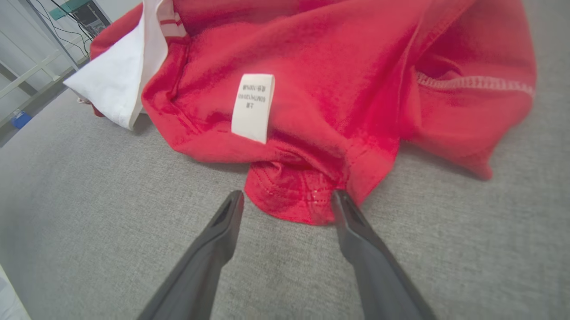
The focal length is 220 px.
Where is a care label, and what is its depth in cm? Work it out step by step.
Pixel: (253, 107)
Opposite edges: (248, 137), (257, 74)
Size in the image = √((257 − 248)² + (137 − 74)²) = 64 px
Physical size ≈ 3.1 cm
Distance from the camera = focal length × physical size / size in the image = 220 × 3.1 / 64 = 10.7 cm
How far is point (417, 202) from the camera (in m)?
0.097
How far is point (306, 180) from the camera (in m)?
0.109
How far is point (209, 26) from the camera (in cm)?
19.2
